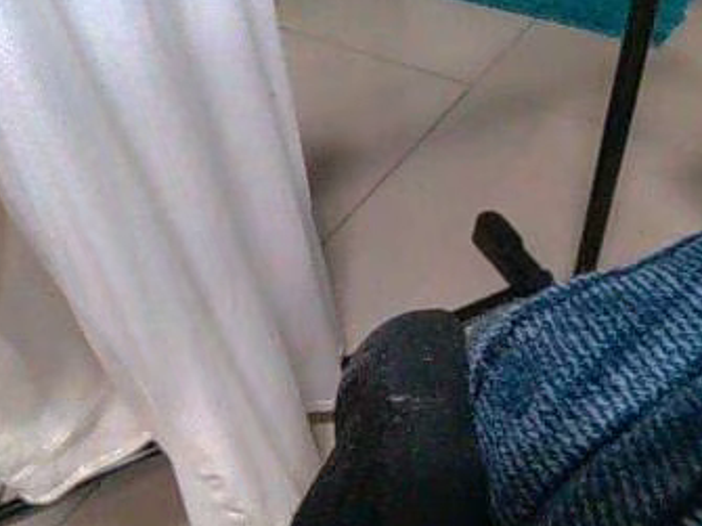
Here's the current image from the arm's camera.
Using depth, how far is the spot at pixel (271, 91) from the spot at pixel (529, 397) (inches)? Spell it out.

Twenty-two inches.

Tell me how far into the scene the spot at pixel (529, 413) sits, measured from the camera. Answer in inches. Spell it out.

Three inches.

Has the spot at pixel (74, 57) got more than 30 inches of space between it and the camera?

No.

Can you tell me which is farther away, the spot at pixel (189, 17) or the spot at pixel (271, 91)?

The spot at pixel (271, 91).

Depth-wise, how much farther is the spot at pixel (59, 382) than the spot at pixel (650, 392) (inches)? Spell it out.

Eighteen inches.

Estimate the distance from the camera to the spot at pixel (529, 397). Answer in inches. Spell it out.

Three inches.

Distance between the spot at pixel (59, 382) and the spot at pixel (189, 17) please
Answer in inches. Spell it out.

Nine inches.

